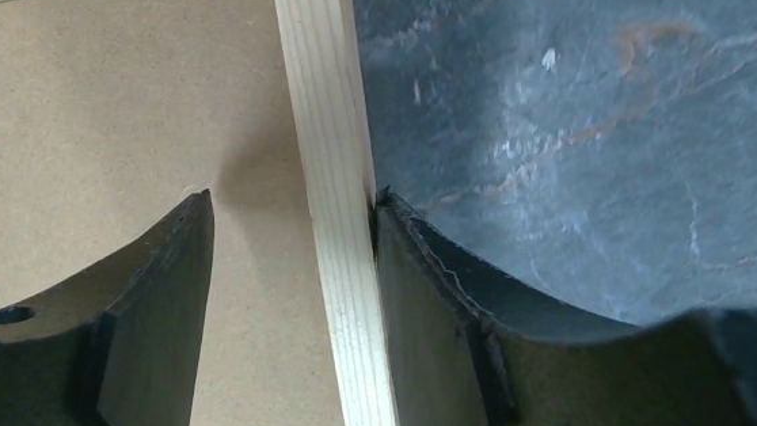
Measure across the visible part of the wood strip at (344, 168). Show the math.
Real span ≈ 1.7 cm
Edges: (305, 174), (370, 165)
Apparent span = √((370 - 305)² + (174 - 165)²) = 66 px
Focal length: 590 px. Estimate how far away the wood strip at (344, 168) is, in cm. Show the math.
Distance = focal length · real span / apparent span = 590 · 1.7 / 66 = 15.2 cm
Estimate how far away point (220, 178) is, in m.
0.16
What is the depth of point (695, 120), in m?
0.14
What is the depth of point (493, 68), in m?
0.15
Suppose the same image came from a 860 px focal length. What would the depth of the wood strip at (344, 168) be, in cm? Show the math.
Distance = focal length · real span / apparent span = 860 · 1.7 / 66 = 22.2 cm
